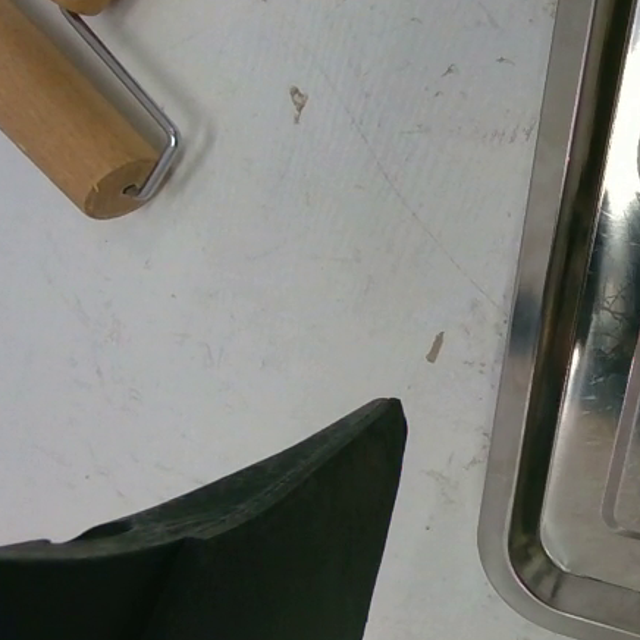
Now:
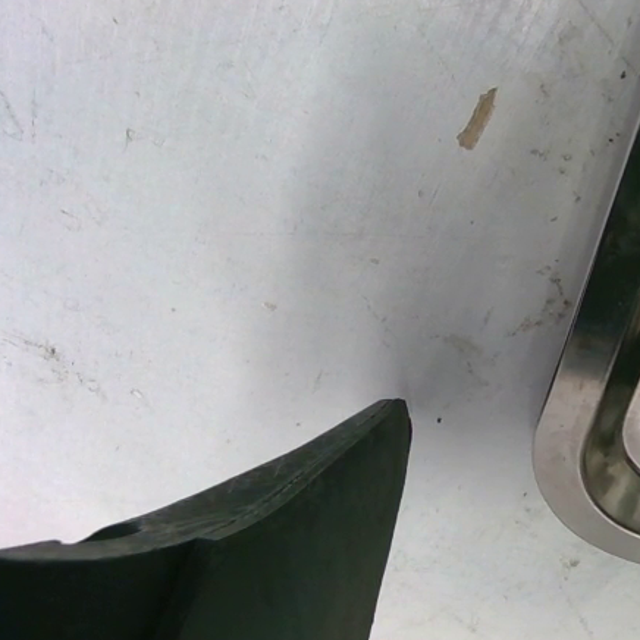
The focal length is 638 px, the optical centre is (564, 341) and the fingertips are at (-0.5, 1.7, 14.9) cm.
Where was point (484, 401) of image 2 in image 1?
[453, 513]
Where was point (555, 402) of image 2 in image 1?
[487, 508]
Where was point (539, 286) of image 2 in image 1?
[477, 438]
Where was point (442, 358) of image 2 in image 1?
[426, 485]
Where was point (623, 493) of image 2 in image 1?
[537, 569]
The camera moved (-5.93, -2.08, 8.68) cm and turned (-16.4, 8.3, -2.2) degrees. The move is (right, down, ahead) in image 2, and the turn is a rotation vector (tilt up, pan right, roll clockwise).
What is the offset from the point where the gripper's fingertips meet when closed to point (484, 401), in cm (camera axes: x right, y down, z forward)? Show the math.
In image 1: (453, 513)
Lens distortion: small
Corrected for the turn = (453, 513) rotated by (16.4, -8.3, 2.2) degrees = (357, 323)
Disparity in x = 357 - 484 = -127 px
Pixels from centre = 357 - 564 = -207 px
Depth = (focal length · move right - pixels from centre · move ahead) / disparity = (638 · (-5.93) - (-207) · 8.68) / (-127) = (-3783.34 - (-1796.76)) / (-127) = -1986.58 / (-127) = 15.6 cm
Right of the camera = (x - centre x) · depth / focal length = (484 - 564) · 15.6 / 638 = -2.0 cm
Down from the camera = (y - centre y) · depth / focal length = (401 - 341) · 15.6 / 638 = 1.5 cm
Offset = (right, down, depth) - fingertips = (-2.0, 1.5, 15.6) - (-0.5, 1.7, 14.9) = (-1.5, -0.2, 0.7) cm
If I closed now, would that point be between the fingertips? maybe
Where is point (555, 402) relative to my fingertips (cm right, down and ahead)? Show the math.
In image 1: (487, 508)
Lens distortion: small
Corrected for the turn = (487, 508) rotated by (16.4, -8.3, 2.2) degrees = (391, 319)
Disparity in x = 391 - 555 = -164 px
Pixels from centre = 391 - 564 = -173 px
Depth = (focal length · move right - pixels from centre · move ahead) / disparity = (638 · (-5.93) - (-173) · 8.68) / (-164) = (-3783.34 - (-1501.64)) / (-164) = -2281.7 / (-164) = 13.9 cm
Right of the camera = (x - centre x) · depth / focal length = (555 - 564) · 13.9 / 638 = -0.2 cm
Down from the camera = (y - centre y) · depth / focal length = (402 - 341) · 13.9 / 638 = 1.3 cm
Offset = (right, down, depth) - fingertips = (-0.2, 1.3, 13.9) - (-0.5, 1.7, 14.9) = (0.3, -0.4, -1.0) cm
If I closed now, would that point be between the fingertips? maybe
